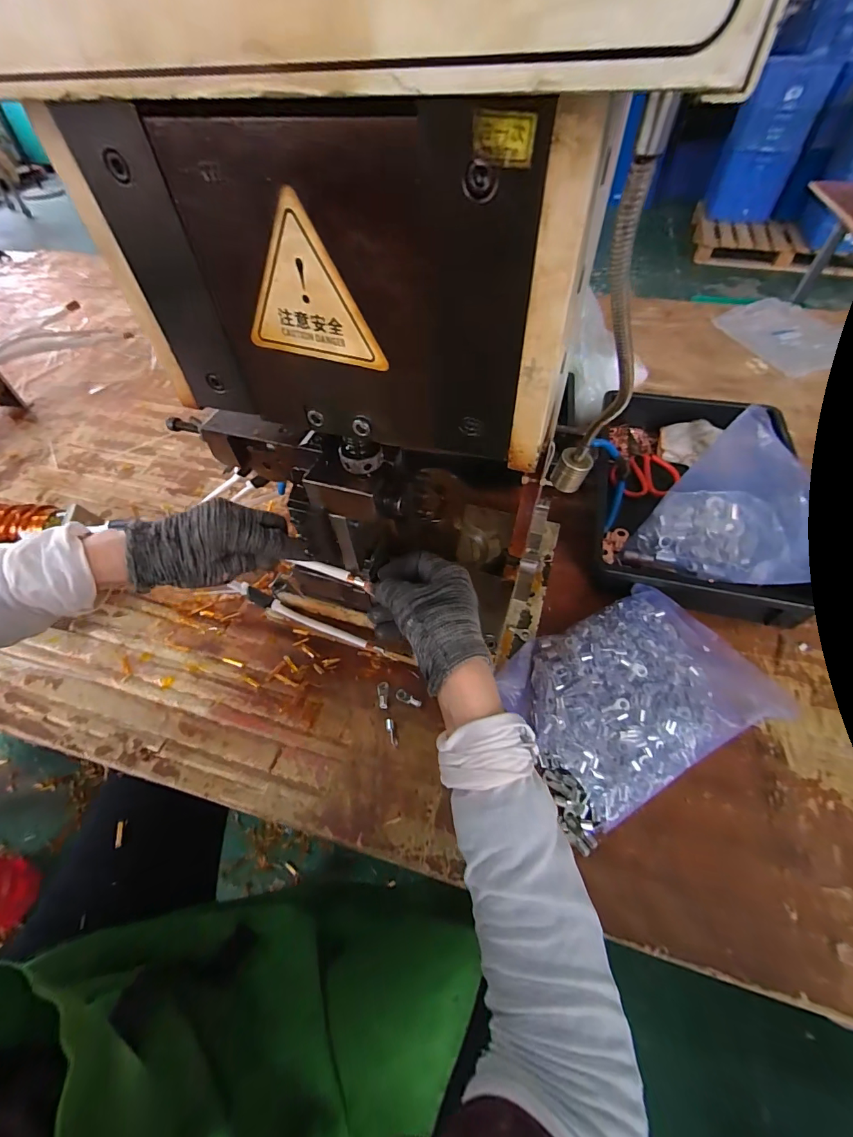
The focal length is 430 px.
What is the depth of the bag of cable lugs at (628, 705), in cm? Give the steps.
Opposite edges: (562, 830), (778, 685)
True size ≈ 26.0 cm
Apparent size = sqrt((778 - 562)^2 + (830 - 685)^2) = 260 px
Distance = focal length * true size / apparent size = 430 * 26.0 / 260 = 43.0 cm
